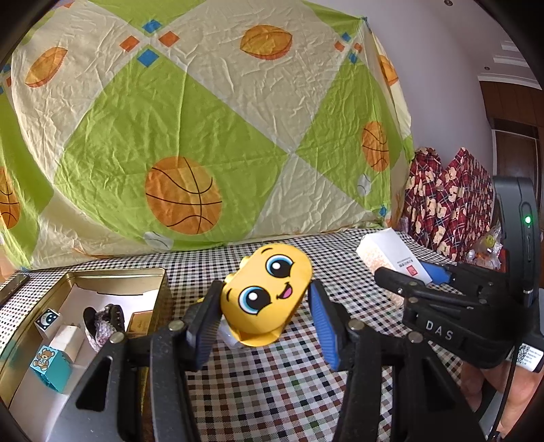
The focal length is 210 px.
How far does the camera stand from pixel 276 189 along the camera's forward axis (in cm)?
45.5

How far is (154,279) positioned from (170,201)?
168 millimetres

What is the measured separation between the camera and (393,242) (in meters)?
0.181

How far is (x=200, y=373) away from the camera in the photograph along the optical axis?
162 millimetres

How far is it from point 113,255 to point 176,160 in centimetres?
26.0

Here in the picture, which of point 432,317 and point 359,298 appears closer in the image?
point 432,317

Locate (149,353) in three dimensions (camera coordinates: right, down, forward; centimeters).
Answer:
(-4.7, 4.9, 6.3)

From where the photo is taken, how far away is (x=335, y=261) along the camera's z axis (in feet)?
1.331

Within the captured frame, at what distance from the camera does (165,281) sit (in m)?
0.246

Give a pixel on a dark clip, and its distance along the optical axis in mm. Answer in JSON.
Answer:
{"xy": [101, 320], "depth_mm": 146}

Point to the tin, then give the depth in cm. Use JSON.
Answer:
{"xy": [119, 273], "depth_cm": 25.4}

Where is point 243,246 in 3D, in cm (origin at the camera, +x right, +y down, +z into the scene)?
(-5.1, 3.2, 48.0)

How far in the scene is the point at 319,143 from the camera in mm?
463

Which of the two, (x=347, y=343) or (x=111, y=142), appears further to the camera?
(x=111, y=142)

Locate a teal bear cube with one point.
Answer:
[47,362]

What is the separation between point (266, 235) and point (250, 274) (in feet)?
1.222

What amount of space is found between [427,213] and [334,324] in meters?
0.817

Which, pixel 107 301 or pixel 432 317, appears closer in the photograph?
pixel 432 317

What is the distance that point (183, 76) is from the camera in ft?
0.995

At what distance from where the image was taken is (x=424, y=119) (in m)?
0.602
